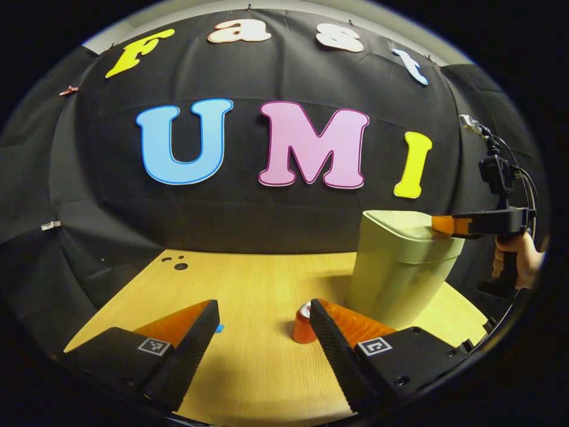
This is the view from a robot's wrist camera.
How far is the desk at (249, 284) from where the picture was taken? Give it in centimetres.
About 54.7 cm from the camera.
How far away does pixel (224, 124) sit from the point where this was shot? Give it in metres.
0.516 m.
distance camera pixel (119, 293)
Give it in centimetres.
Maybe 36.5 cm.
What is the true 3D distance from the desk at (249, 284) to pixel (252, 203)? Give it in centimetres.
Straight line: 30.2 cm.
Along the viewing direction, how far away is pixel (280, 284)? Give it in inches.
Estimated at 22.1 in.
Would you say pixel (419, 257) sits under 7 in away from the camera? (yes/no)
No
